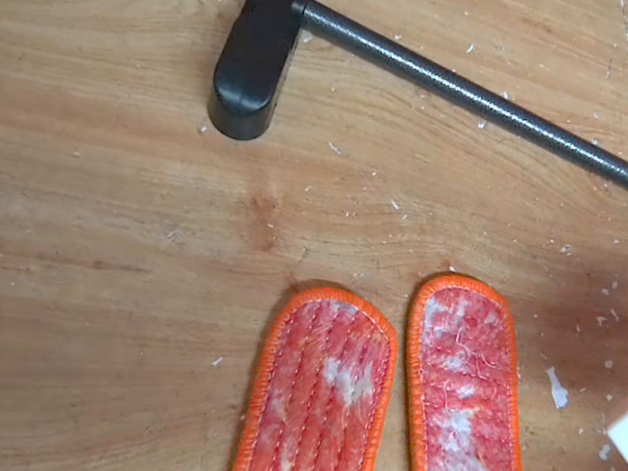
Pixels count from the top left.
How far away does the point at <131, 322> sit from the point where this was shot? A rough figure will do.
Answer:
10 inches.
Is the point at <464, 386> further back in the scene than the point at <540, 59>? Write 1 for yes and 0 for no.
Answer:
0
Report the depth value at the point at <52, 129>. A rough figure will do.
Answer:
10 inches.
